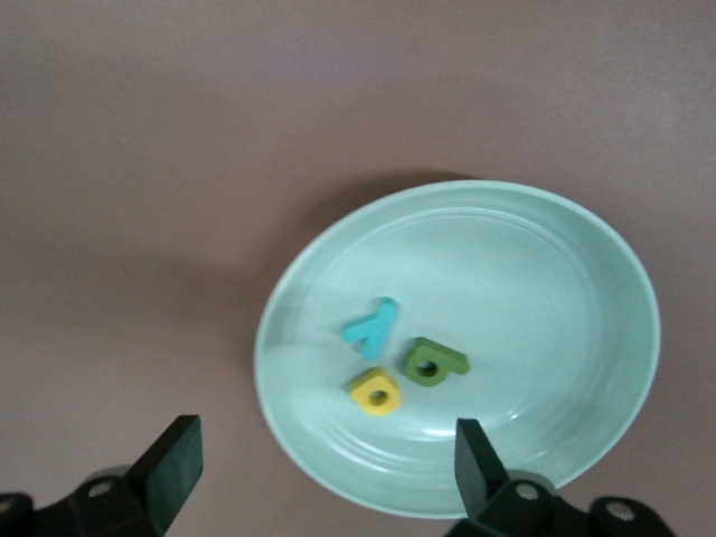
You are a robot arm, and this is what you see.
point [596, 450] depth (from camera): 0.235 m
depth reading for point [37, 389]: 0.249 m
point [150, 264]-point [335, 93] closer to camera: Point [335, 93]
